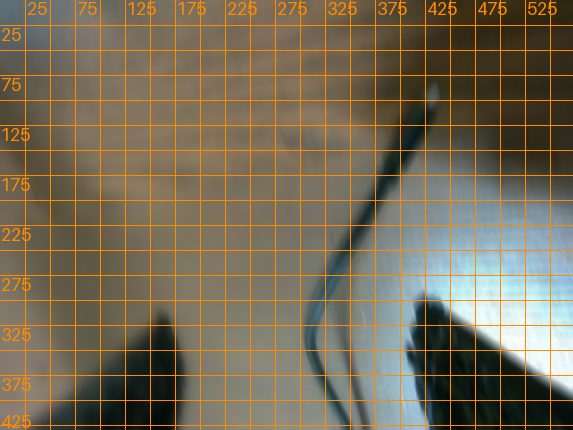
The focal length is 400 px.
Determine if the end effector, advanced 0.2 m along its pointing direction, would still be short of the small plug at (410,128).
no

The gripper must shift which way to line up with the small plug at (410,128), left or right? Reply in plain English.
With respect to the fingers, the small plug at (410,128) is located on the right.

